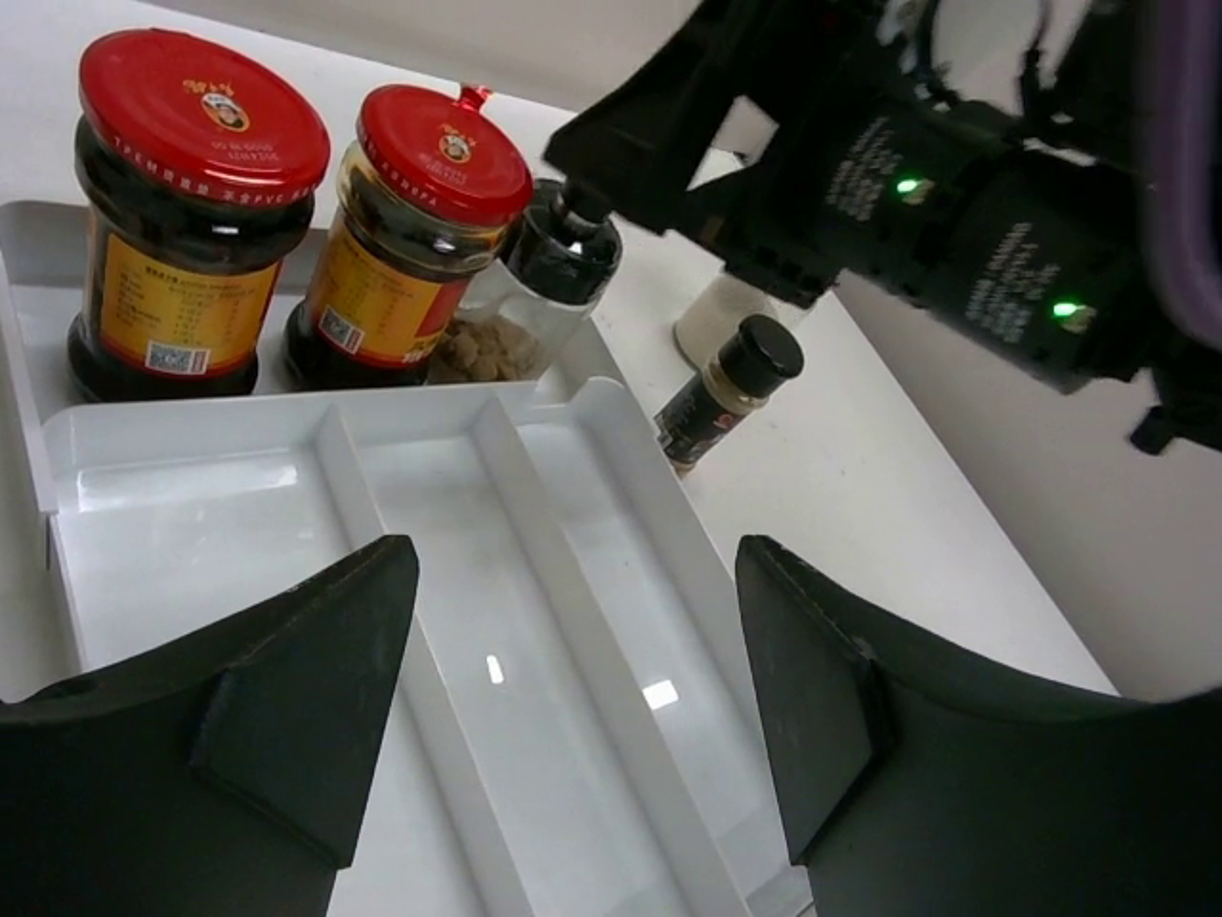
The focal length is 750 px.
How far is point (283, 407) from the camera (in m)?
0.293
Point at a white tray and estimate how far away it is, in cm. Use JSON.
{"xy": [575, 765], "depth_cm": 30.8}
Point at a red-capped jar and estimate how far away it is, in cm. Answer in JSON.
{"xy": [201, 151], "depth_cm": 20.1}
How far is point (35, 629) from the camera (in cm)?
23.7
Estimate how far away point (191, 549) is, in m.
0.274
